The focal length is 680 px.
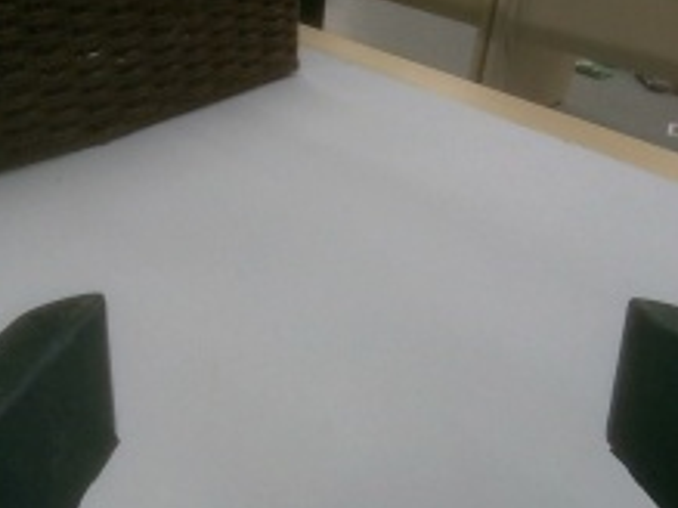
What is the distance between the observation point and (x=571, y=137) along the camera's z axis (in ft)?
1.713

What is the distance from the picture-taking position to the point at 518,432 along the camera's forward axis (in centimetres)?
25.5

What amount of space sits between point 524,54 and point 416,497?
1916 millimetres

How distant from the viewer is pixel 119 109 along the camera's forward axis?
0.421 meters

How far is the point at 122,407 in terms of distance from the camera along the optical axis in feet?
0.815

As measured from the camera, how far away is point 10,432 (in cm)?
6.8

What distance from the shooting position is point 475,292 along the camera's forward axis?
0.324 metres

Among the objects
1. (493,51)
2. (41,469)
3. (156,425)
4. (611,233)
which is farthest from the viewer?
(493,51)

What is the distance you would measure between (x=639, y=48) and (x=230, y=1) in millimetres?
1399

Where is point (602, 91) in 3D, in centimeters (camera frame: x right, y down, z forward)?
(89.4, -55.2, 237.7)

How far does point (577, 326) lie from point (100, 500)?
214mm

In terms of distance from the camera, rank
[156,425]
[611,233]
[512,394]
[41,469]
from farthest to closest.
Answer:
[611,233] → [512,394] → [156,425] → [41,469]

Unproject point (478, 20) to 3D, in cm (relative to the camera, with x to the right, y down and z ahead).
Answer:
(36.5, -61.5, 182.9)

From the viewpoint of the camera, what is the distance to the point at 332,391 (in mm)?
263

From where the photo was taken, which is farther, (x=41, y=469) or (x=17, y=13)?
(x=17, y=13)

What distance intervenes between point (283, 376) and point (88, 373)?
7.25 inches

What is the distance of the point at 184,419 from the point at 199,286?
3.20 inches

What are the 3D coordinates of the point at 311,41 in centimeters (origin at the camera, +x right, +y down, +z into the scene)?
(-2.8, -20.5, 66.3)

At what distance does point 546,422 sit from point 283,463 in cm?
10.3

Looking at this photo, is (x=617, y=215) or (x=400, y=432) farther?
(x=617, y=215)

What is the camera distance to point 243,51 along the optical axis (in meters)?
0.486

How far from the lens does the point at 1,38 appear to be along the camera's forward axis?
13.82 inches

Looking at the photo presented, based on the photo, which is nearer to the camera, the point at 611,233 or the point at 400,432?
the point at 400,432
